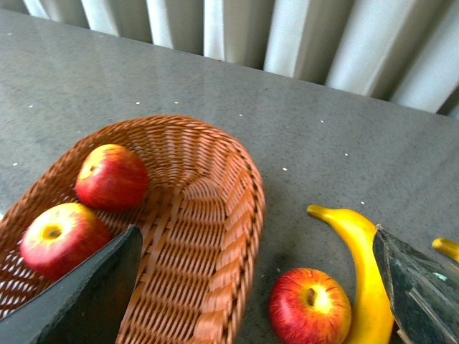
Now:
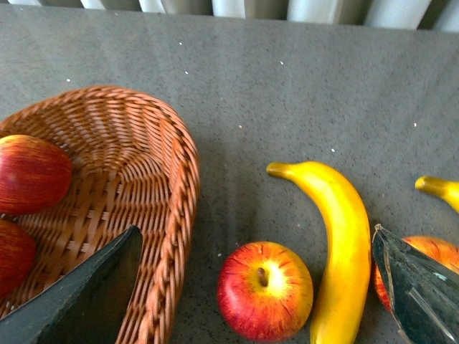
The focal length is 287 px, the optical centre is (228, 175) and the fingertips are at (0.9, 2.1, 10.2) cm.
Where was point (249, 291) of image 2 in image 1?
[302, 306]
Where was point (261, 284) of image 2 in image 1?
[308, 303]
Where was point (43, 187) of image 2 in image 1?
[130, 191]
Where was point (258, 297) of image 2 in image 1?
[309, 311]
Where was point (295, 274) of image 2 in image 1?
[340, 298]
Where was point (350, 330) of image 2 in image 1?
out of view
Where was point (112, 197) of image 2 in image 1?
[176, 210]
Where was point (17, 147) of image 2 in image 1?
[119, 155]
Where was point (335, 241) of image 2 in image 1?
[367, 278]
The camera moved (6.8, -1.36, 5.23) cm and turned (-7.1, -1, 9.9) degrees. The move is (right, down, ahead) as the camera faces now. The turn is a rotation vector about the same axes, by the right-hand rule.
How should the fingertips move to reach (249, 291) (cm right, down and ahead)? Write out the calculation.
In image 1: (302, 306)
Lens distortion: small
Corrected for the turn = (302, 306) rotated by (7.1, 1, -9.9) degrees = (322, 252)
Shift in x = 322 - 249 = 73 px
Pixels from centre = 322 - 228 = 94 px
Depth = (focal length × move right - pixels from centre × move ahead) / shift = (287 × 6.8 - 94 × 5.23) / 73 = (1951.6 - 491.62) / 73 = 1459.98 / 73 = 20.0 cm
Right of the camera = (x - centre x) × depth / focal length = (249 - 228) × 20.0 / 287 = 1.5 cm
Down from the camera = (y - centre y) × depth / focal length = (291 - 175) × 20.0 / 287 = 8.1 cm
Offset = (right, down, depth) - fingertips = (1.5, 8.1, 20.0) - (0.9, 2.1, 10.2) = (0.6, 6.0, 9.8) cm
Would closing now pinch that exact spot? no
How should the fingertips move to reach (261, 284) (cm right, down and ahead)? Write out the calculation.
In image 1: (308, 303)
Lens distortion: small
Corrected for the turn = (308, 303) rotated by (7.1, 1, -9.9) degrees = (327, 248)
Shift in x = 327 - 261 = 66 px
Pixels from centre = 327 - 228 = 99 px
Depth = (focal length × move right - pixels from centre × move ahead) / shift = (287 × 6.8 - 99 × 5.23) / 66 = (1951.6 - 517.77) / 66 = 1433.83 / 66 = 21.7 cm
Right of the camera = (x - centre x) × depth / focal length = (261 - 228) × 21.7 / 287 = 2.5 cm
Down from the camera = (y - centre y) × depth / focal length = (284 - 175) × 21.7 / 287 = 8.2 cm
Offset = (right, down, depth) - fingertips = (2.5, 8.2, 21.7) - (0.9, 2.1, 10.2) = (1.6, 6.1, 11.5) cm
Would closing now pinch that exact spot? no
